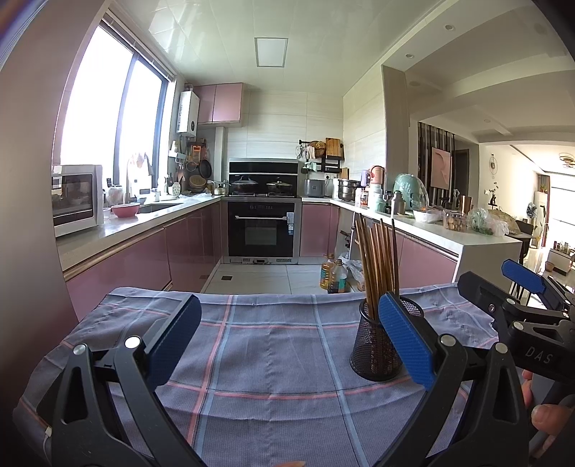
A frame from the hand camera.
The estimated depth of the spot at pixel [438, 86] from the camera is 1.80m.
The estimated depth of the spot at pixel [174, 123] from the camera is 2.05m.
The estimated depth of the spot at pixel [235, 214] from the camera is 2.44m.
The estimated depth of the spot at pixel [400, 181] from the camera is 1.67m.
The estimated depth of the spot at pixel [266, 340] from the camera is 0.33m.
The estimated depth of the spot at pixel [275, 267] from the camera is 2.53m.
